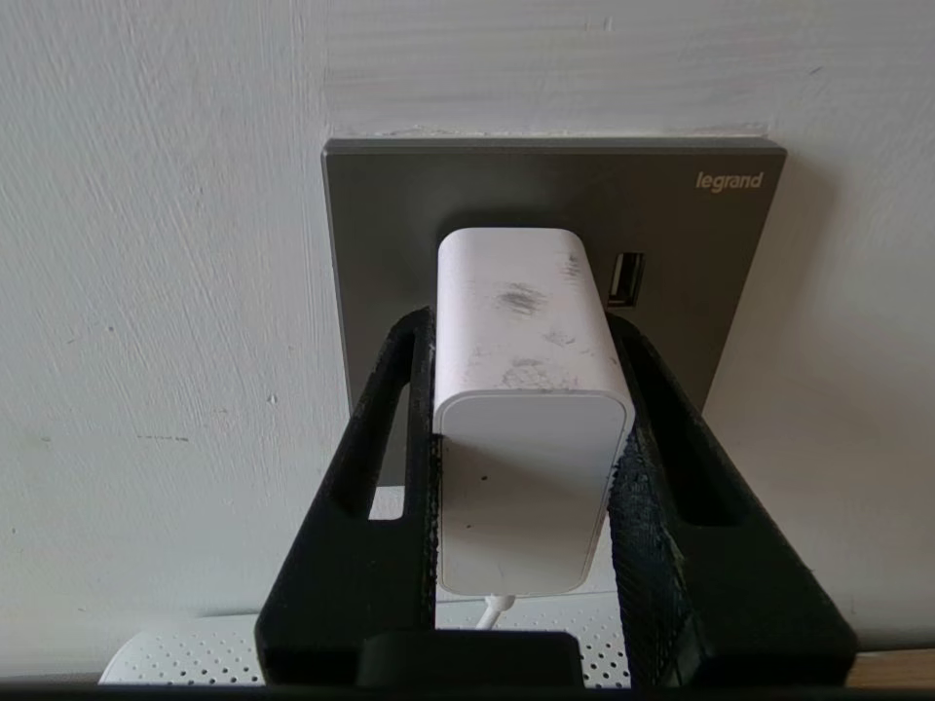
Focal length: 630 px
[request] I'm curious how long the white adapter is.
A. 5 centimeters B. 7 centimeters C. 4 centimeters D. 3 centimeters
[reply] B
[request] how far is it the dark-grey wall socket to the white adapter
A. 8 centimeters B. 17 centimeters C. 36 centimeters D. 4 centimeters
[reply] D
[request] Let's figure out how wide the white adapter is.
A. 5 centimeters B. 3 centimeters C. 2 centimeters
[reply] B
